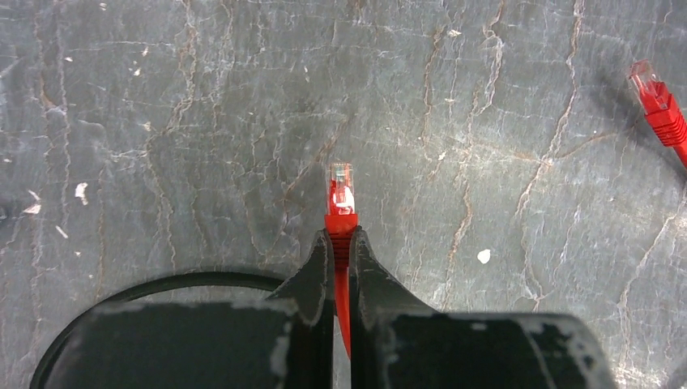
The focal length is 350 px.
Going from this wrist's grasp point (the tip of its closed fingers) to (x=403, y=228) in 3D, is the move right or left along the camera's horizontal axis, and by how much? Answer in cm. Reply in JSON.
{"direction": "right", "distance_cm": 2.9}

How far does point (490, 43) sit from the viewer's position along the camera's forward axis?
17.1cm

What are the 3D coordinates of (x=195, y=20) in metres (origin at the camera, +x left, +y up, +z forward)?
(0.074, 0.085, 0.168)

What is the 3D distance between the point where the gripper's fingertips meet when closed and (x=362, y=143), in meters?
0.051

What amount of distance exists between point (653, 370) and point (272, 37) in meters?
0.258

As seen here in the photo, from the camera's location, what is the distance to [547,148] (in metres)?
0.174

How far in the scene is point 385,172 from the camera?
0.174 meters

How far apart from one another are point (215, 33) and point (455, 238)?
6.09 inches

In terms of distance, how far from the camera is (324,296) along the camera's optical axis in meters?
0.082

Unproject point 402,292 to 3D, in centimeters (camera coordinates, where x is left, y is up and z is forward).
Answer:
(-1.3, -2.3, 8.4)

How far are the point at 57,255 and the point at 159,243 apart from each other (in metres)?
0.052

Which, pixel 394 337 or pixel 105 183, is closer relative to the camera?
pixel 394 337

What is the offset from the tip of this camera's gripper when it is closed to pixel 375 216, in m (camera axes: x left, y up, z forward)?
(-0.015, 0.008, 0.026)

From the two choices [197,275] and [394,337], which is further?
[197,275]

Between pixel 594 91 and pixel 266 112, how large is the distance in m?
0.162

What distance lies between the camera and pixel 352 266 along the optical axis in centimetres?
10.4

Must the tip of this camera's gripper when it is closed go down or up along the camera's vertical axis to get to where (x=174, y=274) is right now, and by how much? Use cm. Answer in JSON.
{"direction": "down", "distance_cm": 2.1}

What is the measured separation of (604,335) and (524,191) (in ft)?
0.286

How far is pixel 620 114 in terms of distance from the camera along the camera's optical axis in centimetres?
17.4

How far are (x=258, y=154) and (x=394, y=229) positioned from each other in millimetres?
77

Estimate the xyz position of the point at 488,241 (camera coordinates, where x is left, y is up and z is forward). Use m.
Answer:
(-0.070, -0.023, 0.177)

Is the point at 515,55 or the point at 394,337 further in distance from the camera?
the point at 515,55

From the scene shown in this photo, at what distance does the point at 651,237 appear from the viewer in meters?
0.178

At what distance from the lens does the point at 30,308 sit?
0.175 m

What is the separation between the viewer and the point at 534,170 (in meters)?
0.175
